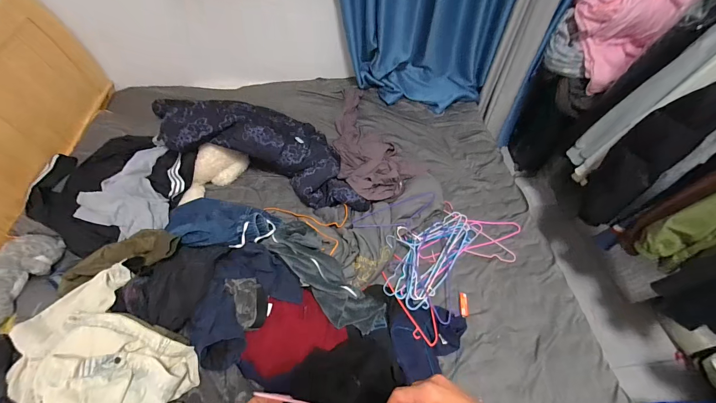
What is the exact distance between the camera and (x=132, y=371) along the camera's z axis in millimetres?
779

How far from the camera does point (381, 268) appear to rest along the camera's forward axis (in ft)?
3.625

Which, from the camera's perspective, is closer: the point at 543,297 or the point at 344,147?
the point at 543,297

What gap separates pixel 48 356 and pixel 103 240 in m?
0.483

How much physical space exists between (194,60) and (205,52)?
9.2 cm

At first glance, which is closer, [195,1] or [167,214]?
[167,214]

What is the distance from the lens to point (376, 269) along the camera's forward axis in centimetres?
107.7

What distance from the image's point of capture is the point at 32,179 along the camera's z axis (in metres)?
1.169

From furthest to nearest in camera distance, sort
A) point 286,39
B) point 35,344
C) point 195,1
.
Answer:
point 286,39 > point 195,1 > point 35,344

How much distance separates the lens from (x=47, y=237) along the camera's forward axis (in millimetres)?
1105

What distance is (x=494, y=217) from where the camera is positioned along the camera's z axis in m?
1.287

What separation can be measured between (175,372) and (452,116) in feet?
5.217

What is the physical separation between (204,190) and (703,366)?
232.1 centimetres

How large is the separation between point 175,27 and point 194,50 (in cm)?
15.6

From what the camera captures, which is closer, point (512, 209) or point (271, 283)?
point (271, 283)

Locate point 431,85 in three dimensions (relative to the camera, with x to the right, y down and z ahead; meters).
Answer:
(0.420, -0.667, 1.737)

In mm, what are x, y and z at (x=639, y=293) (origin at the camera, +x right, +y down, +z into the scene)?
(1390, 454, 1495)

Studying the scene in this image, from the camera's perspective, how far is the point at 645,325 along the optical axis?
4.900 ft

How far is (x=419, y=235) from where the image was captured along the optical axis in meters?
1.187

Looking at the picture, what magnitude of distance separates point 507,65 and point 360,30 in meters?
0.838

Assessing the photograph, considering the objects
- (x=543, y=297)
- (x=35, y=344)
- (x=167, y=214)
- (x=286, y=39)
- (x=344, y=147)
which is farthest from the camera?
(x=286, y=39)

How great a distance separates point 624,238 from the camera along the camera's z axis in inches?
46.23

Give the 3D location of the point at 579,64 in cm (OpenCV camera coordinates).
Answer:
(109.8, -67.9, 149.9)
